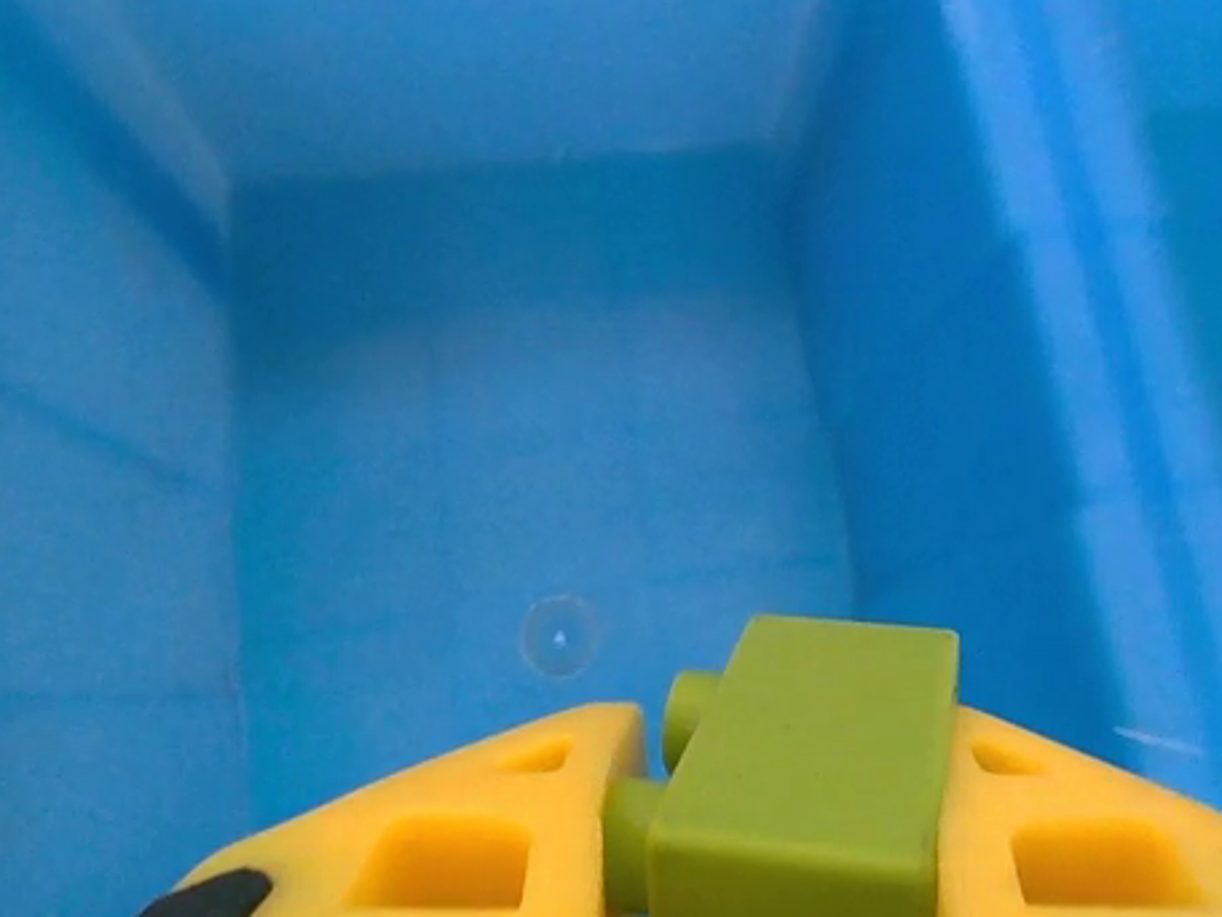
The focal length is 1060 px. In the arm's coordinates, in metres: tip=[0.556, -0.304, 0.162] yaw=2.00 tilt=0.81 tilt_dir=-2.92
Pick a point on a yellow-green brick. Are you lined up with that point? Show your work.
Yellow-green brick: at (810, 832)
Where the gripper would land if lowered vertically: (769, 762)
Gap right in the picture ≈ -0.002 m
Gap up in the picture ≈ -0.005 m
Picture right, in the arm's axes = (cos(yaw), sin(yaw)) = (cos(2.00), sin(2.00)) = (-0.416, 0.909)
Picture up, in the arm's axes = (-sin(yaw), cos(yaw)) = (-0.909, -0.416)
Move = gap right × picture right + gap up × picture up = -0.002 × (-0.416, 0.909) + (-0.005) × (-0.909, -0.416) = (0.005, 0.000) m
Goal = tip + move = (0.556, -0.304) + (0.005, 0.000) = (0.561, -0.304) m
Distance to move = √(0.005² + 0.000²) = 0.005 m
Lined up (within 0.02 m)? 0.005 < 0.02, so yes
